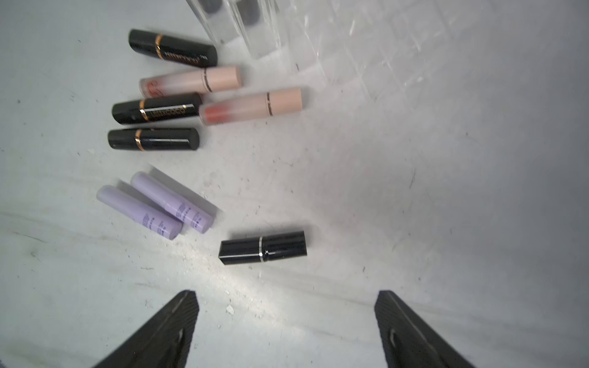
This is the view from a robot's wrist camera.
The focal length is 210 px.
**Question:** Tell me how far into the scene pixel (386, 77) sits, measured from the camera. [mm]
**Answer:** ~185 mm

**Question:** At what distance from the camera does pixel (141, 109) appear, in mm?
**Answer:** ~186 mm

**Question:** distance from pixel (71, 142) to pixel (141, 109), in mm?
**Answer:** ~97 mm

**Question:** What's the distance to pixel (479, 262) from the camera position, in mm?
**Answer:** ~177 mm

